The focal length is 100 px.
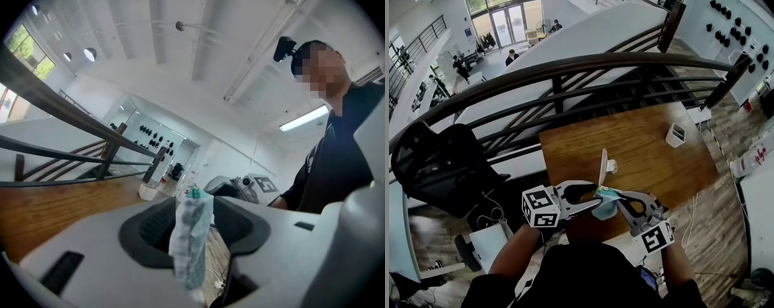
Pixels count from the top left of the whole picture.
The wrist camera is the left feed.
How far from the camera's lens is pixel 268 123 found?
8.187 ft

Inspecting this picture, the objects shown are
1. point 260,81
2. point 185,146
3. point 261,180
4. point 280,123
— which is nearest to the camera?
point 261,180

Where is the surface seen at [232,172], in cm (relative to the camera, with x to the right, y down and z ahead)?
(105.2, 50.1, 242.8)

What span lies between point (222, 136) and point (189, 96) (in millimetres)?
1490

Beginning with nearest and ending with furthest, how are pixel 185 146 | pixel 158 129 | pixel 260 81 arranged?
pixel 260 81 → pixel 158 129 → pixel 185 146

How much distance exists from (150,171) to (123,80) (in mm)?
3183

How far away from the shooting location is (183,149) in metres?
7.064

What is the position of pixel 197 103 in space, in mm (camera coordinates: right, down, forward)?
(143, -1422, 2531)

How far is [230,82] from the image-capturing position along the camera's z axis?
1969mm

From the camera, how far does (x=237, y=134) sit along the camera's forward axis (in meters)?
2.553

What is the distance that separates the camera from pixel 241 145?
251.2 centimetres

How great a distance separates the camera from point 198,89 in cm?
261.8

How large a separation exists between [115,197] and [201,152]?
3.890 m

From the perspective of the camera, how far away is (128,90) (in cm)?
230.8

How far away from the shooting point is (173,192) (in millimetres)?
3771

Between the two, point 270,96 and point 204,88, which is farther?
point 204,88

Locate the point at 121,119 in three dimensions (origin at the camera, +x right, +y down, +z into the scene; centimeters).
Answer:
(-363.4, -169.7, 409.7)

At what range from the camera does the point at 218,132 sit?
2478mm

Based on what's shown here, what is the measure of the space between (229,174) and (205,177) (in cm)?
64.2

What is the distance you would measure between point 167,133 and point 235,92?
10.442 ft

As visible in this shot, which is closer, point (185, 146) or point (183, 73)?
point (183, 73)

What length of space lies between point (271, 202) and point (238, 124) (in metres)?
2.909

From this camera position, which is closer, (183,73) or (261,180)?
(261,180)
